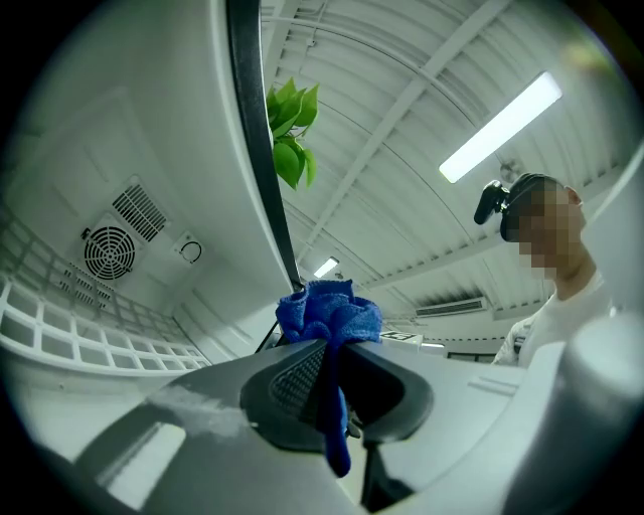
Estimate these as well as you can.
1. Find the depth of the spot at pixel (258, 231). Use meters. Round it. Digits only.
0.13
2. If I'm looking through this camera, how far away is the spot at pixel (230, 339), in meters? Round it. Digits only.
0.22
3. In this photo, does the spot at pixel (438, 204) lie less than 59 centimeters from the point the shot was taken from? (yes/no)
No
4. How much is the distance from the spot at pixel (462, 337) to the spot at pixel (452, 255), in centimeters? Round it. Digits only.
273
